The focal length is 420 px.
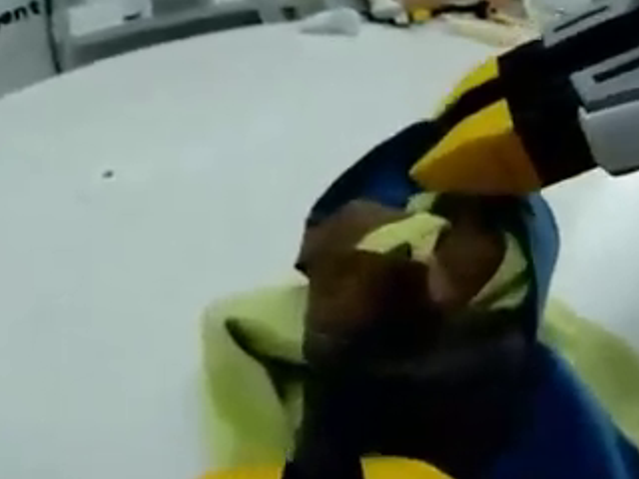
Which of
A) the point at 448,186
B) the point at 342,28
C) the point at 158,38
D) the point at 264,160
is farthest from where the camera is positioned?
the point at 158,38

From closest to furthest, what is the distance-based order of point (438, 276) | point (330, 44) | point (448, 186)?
point (438, 276) < point (448, 186) < point (330, 44)

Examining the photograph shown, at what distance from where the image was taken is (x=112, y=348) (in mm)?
188

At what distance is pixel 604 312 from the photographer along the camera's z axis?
207mm

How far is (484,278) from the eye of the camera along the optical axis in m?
0.121

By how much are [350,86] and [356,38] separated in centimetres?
36.7

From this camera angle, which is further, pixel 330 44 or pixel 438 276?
pixel 330 44

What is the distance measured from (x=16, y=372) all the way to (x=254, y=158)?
0.798 feet

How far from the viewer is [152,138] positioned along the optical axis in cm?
38.8

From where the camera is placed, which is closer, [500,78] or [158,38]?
[500,78]

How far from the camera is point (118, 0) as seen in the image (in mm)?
1621

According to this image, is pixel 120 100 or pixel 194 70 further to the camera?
pixel 194 70

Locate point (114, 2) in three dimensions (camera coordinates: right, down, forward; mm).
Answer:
(-955, -1118, 1598)

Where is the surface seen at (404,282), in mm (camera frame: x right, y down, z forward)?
(20, 10, 101)

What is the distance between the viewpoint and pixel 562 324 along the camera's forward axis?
0.637 feet

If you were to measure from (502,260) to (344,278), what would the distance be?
0.055 meters

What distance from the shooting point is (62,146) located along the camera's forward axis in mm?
391

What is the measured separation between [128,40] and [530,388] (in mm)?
2528

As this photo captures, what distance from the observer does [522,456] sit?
0.422 ft

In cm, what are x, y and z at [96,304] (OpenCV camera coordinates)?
(-12.4, 3.5, 21.1)

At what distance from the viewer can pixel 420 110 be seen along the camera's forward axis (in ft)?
1.472

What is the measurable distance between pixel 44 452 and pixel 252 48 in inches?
28.62

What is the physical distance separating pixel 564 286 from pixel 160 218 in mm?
264
